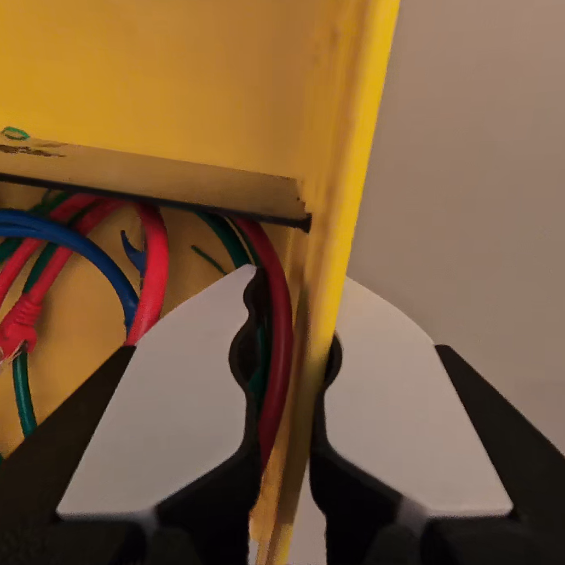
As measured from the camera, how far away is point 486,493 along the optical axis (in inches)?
2.54

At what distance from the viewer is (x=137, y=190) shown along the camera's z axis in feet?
0.383

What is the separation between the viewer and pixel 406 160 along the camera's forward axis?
0.179 meters

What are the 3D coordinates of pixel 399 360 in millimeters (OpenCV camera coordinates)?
(25, 16, 91)

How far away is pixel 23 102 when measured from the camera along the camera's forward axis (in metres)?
0.180

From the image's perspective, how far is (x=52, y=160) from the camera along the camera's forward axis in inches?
5.67

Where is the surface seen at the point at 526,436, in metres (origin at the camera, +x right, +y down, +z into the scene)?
(0.042, 0.026, 0.073)

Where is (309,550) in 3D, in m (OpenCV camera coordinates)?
(0.017, 0.161, 0.259)

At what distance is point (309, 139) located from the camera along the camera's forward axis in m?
0.170

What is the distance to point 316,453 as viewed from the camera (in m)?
0.074

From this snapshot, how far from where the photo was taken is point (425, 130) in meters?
0.174

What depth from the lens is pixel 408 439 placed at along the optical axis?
7.3 centimetres

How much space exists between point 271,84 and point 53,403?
18.2 cm
